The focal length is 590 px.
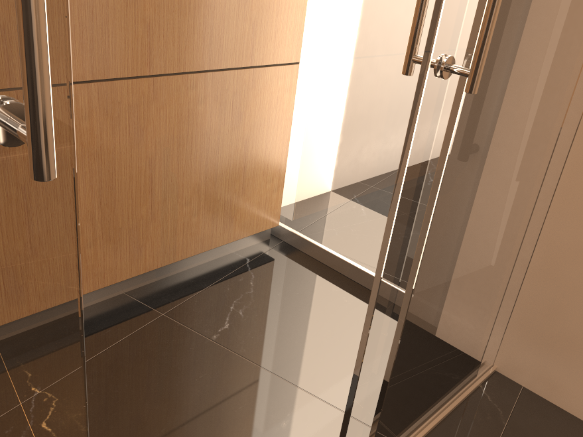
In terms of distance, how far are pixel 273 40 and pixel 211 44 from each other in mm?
337

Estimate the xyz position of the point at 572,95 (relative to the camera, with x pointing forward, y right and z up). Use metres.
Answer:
(1.75, 0.83, 0.36)

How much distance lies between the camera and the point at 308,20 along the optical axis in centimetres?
266

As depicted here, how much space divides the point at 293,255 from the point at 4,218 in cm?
239

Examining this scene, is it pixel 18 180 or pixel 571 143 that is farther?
pixel 571 143

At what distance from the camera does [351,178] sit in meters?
2.71

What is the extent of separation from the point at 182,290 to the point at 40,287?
1911 mm

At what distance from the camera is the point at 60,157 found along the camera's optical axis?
2.13 feet

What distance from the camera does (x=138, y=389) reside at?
2.01m

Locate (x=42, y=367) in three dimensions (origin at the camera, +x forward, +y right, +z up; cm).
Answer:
(74, -32, -19)

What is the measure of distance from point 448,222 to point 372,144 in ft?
3.90

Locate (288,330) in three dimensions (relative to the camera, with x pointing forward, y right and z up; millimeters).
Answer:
(2415, -14, -463)

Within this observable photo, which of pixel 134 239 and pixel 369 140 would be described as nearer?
pixel 134 239

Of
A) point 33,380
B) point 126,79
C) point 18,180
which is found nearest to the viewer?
point 18,180

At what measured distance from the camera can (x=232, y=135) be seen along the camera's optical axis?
255 cm

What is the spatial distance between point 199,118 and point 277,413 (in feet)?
3.87

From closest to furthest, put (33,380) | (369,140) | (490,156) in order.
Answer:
1. (33,380)
2. (490,156)
3. (369,140)

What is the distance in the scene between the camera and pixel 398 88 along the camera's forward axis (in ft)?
7.96

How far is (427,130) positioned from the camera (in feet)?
4.08

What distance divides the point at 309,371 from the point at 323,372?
0.06m

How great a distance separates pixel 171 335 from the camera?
7.53 feet

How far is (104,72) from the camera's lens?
1.99 meters

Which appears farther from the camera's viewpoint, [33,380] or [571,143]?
[571,143]
